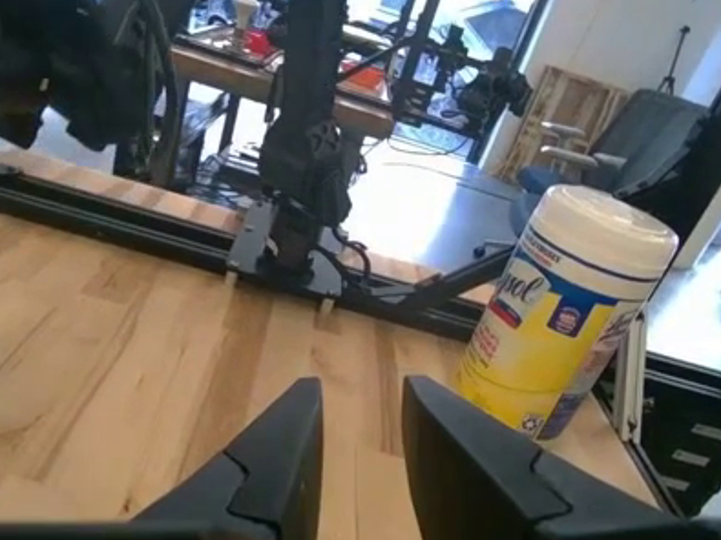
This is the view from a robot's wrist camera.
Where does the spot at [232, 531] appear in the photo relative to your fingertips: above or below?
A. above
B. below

B.

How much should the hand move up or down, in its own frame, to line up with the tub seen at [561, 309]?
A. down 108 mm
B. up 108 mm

A.

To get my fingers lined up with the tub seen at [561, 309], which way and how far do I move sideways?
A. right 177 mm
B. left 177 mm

A.

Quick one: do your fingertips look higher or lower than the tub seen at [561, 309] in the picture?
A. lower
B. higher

A.

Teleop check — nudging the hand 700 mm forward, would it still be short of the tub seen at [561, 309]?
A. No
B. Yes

A.

